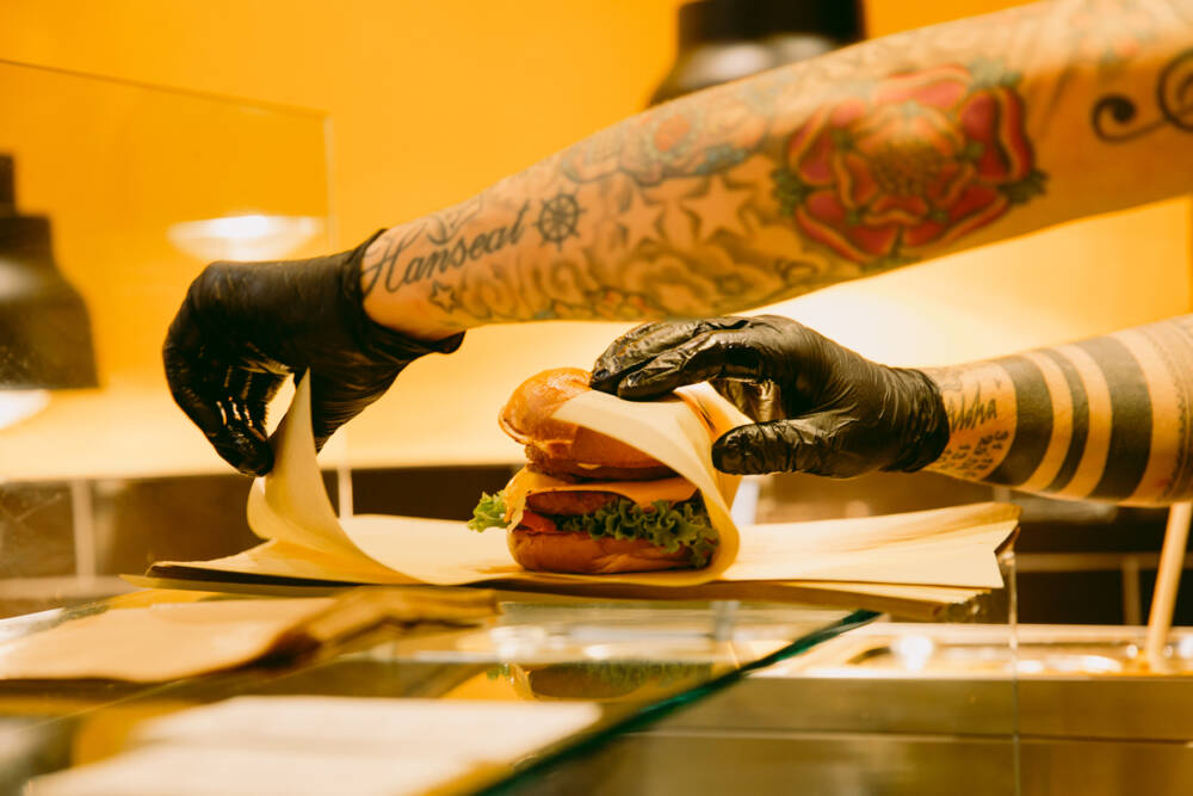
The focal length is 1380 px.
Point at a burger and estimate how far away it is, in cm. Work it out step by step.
Pixel: (591, 494)
Opposite edges: (500, 425), (703, 566)
Size in the image = sqrt((703 - 500)^2 + (566 - 425)^2) = 247 px
Actual size: about 14.1 cm
Distance = focal length * actual size / size in the image = 1380 * 14.1 / 247 = 78.8 cm
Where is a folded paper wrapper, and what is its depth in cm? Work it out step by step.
Pixel: (668, 439)
Opposite edges: (155, 565), (1008, 535)
Size in the image = sqrt((1008 - 155)^2 + (565 - 535)^2) = 854 px
Actual size: about 43.1 cm
Distance = focal length * actual size / size in the image = 1380 * 43.1 / 854 = 69.6 cm
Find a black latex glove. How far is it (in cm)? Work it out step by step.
Pixel: (785, 394)
Opposite edges: (606, 349), (947, 439)
Size in the image = sqrt((947 - 606)^2 + (439 - 349)^2) = 353 px
Actual size: about 17.9 cm
Distance = focal length * actual size / size in the image = 1380 * 17.9 / 353 = 70.0 cm
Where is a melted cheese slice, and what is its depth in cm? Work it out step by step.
Pixel: (619, 488)
Opposite edges: (505, 493), (693, 488)
Size in the image = sqrt((693 - 505)^2 + (493 - 488)^2) = 188 px
Actual size: about 10.8 cm
Distance = focal length * actual size / size in the image = 1380 * 10.8 / 188 = 79.3 cm
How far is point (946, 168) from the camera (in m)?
0.496
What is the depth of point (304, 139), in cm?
98.4
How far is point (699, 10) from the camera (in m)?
1.039
